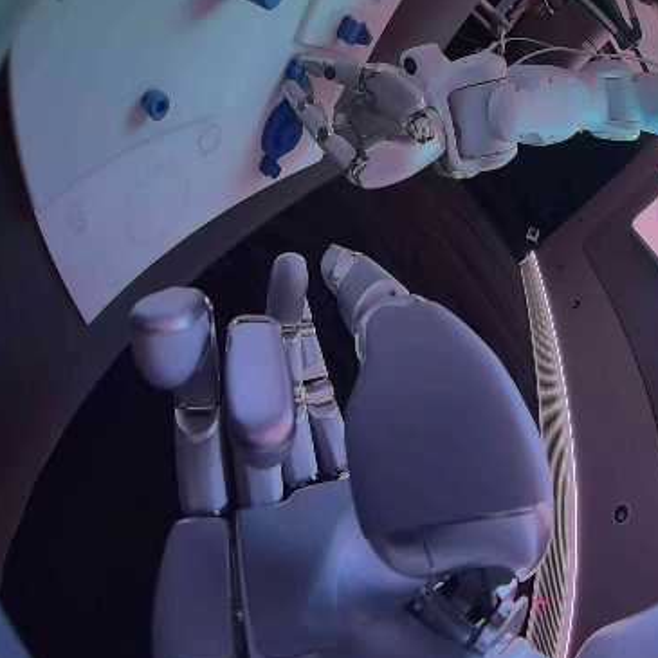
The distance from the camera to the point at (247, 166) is 9.1 inches.
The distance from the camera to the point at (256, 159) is 9.3 inches.
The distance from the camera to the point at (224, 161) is 7.8 inches.
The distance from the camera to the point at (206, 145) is 6.7 inches.
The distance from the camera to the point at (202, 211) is 8.4 inches.
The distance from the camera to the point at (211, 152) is 7.1 inches.
